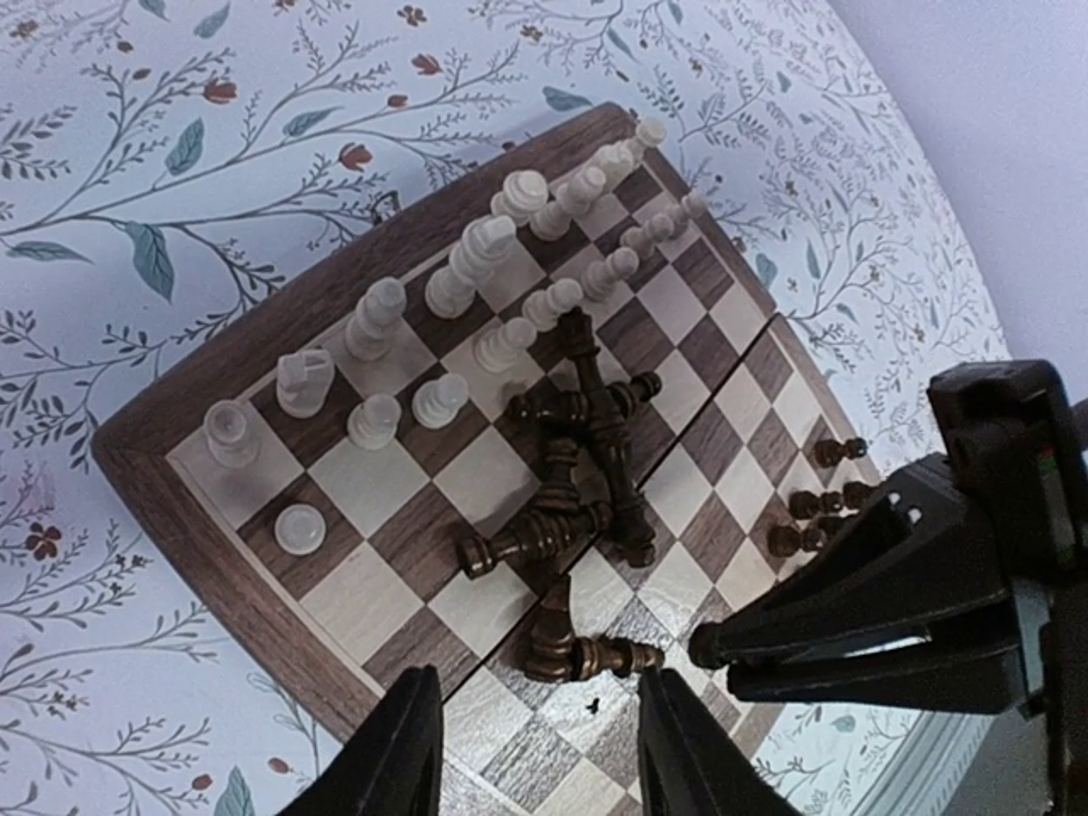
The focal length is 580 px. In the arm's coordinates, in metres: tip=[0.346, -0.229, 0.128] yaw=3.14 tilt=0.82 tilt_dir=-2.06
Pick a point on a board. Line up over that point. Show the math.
Board: at (334, 619)
Going straight down, the gripper lands at: (409, 625)
Error right in the picture ~ -0.025 m
Error up in the picture ~ 0.002 m
Picture right, in the arm's axes = (cos(yaw), sin(yaw)) = (cos(3.14), sin(3.14)) = (-1.000, 0.002)
Picture up, in the arm's axes = (-sin(yaw), cos(yaw)) = (-0.002, -1.000)
Move = error right * picture right + error up * picture up = -0.025 * (-1.000, 0.002) + 0.002 * (-0.002, -1.000) = (0.025, -0.002) m
Target = tip + move = (0.346, -0.229) + (0.025, -0.002) = (0.371, -0.231) m
Length of the move = sqrt(0.025**2 + (-0.002)**2) = 0.025 m
Already lined up (within 0.02 m)? 0.025 >= 0.02, so no
